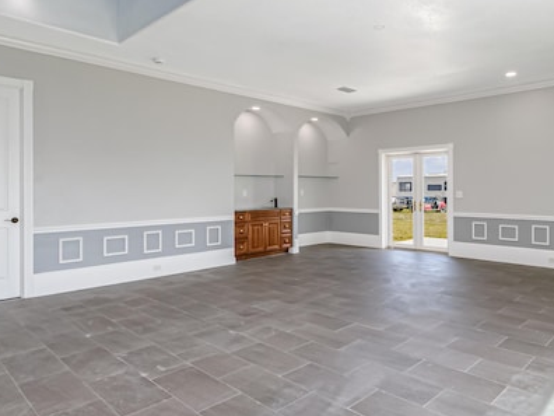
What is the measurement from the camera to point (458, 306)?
433 centimetres

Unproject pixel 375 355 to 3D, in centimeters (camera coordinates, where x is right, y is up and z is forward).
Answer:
(79, -115, 319)

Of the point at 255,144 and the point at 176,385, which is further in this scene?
the point at 255,144

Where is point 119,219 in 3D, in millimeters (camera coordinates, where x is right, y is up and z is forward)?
(-2097, -150, 6091)

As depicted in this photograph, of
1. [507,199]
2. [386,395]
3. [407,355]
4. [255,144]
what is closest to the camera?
[386,395]

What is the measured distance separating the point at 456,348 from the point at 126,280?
4.57 meters

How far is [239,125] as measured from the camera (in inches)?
326

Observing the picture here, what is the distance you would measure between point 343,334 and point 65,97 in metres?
4.50

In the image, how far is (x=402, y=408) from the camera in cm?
240

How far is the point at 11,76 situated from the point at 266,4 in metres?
3.23

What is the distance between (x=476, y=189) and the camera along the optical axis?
700cm

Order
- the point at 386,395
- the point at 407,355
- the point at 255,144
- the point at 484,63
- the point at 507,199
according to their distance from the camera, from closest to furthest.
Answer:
the point at 386,395 → the point at 407,355 → the point at 484,63 → the point at 507,199 → the point at 255,144

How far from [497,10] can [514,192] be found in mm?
3728

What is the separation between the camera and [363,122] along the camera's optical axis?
8867 millimetres

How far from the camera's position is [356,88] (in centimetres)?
696

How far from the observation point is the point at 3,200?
210 inches

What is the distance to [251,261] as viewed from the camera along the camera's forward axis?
300 inches

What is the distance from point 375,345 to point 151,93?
483 centimetres

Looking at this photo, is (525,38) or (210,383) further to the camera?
(525,38)

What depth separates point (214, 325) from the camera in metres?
4.14

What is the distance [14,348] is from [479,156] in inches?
270

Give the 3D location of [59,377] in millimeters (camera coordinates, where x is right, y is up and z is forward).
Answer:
(-1481, -1179, 3178)

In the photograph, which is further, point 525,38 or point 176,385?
point 525,38
